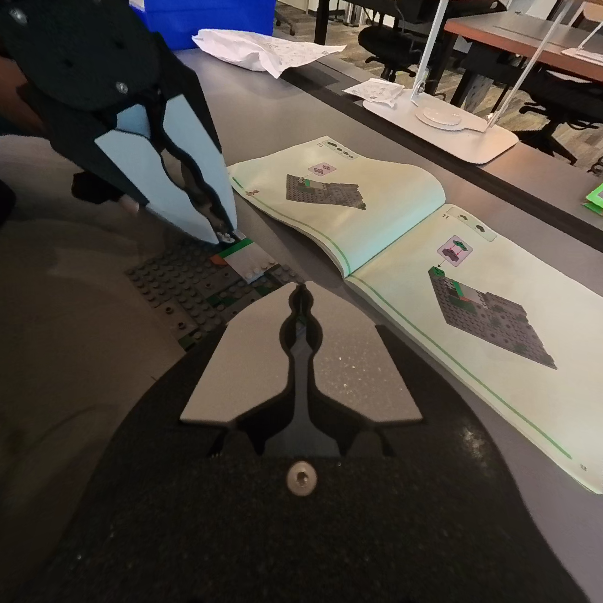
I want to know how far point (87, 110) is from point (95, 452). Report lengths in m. Around 0.189 metres, point to point.
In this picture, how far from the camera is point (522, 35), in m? The depth is 1.102 metres.
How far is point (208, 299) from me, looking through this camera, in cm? 18.9 centimetres from the camera.
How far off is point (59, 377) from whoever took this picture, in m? That's 0.154 metres.
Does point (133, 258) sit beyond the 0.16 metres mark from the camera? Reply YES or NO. YES.
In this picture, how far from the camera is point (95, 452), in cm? Roughly 13.6 centimetres from the viewpoint.
